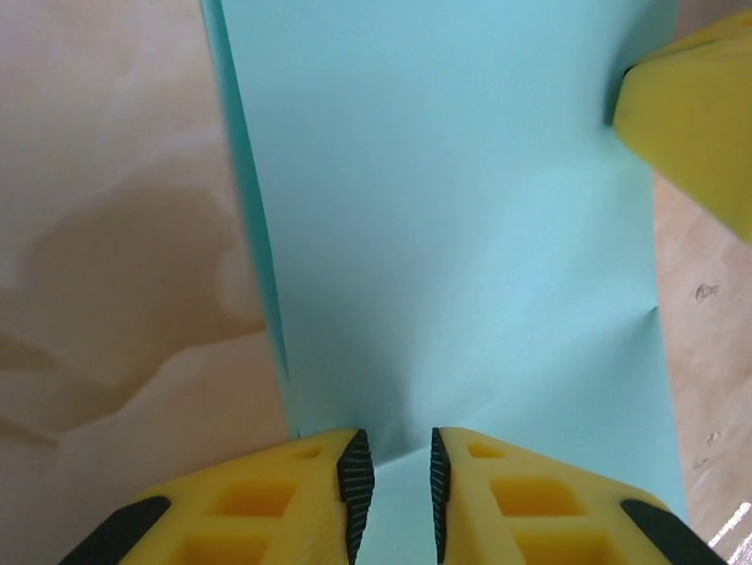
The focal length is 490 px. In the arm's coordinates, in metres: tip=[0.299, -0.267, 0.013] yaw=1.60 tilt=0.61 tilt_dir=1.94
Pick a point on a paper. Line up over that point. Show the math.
Paper: at (456, 201)
Going straight down, the gripper lands at: (387, 443)
Gap right in the image ~ 0.014 m
Gap up in the image ~ 0.047 m
Image right, in the arm's axes = (cos(yaw), sin(yaw)) = (cos(1.60), sin(1.60)) = (-0.029, 1.000)
Image up, in the arm's axes = (-sin(yaw), cos(yaw)) = (-1.000, -0.029)
Move = gap right * image right + gap up * image up = 0.014 * (-0.029, 1.000) + 0.047 * (-1.000, -0.029) = (-0.047, 0.013) m
Goal = tip + move = (0.299, -0.267) + (-0.047, 0.013) = (0.252, -0.254) m
Length of the move = sqrt((-0.047)**2 + 0.013**2) = 0.049 m
Lined up before the move (within 0.02 m)? 0.049 >= 0.02, so no
